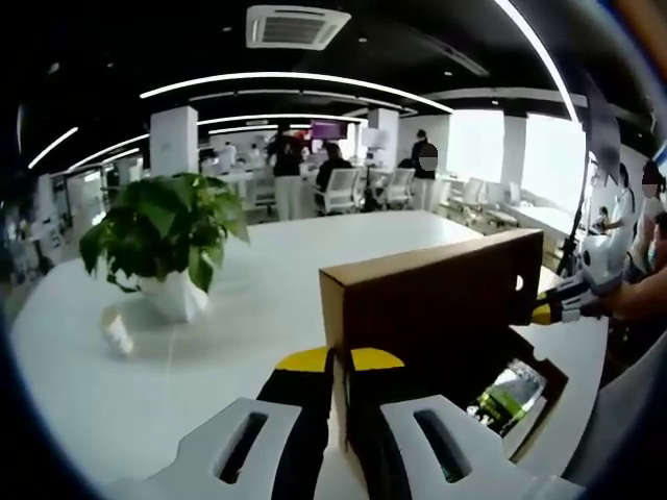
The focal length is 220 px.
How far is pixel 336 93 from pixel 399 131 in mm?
2614

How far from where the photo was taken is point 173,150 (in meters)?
3.52

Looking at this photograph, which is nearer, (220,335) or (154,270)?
(154,270)

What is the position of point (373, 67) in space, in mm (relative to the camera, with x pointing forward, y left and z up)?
(3359, -670, 3744)

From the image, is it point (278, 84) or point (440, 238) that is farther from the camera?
point (278, 84)

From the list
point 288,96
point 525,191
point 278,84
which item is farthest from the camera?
point 288,96

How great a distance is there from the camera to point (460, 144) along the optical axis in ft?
15.14

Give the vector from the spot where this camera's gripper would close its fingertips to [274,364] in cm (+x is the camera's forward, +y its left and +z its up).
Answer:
(18.9, 10.5, -13.6)

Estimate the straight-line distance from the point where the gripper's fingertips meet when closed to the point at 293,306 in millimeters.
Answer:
348

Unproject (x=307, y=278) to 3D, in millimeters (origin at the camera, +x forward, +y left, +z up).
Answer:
(554, 84, -74)

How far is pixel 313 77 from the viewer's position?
10.442ft

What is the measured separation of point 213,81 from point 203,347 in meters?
5.12

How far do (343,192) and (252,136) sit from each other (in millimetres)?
4806

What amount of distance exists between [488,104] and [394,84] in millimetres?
2381

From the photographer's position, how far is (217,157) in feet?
14.37

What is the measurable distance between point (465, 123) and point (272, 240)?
19.293ft

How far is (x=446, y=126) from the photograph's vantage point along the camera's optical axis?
4.83 metres

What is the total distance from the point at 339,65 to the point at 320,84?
3.265 ft

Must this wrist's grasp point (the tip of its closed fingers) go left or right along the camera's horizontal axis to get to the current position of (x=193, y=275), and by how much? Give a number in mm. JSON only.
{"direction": "left", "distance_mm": 213}

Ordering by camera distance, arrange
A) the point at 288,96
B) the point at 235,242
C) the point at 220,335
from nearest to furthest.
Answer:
1. the point at 220,335
2. the point at 235,242
3. the point at 288,96

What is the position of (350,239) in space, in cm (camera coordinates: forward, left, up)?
(79.7, -3.5, 3.7)

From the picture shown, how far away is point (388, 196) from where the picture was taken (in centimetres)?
326.5

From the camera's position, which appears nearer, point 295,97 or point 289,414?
point 289,414

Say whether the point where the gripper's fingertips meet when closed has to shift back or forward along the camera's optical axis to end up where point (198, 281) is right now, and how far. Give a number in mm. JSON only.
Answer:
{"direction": "forward", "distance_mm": 152}

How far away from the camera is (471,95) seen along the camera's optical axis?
335.4 cm

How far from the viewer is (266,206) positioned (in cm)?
301.1

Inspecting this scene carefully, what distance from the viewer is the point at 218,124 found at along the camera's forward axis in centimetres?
495.4
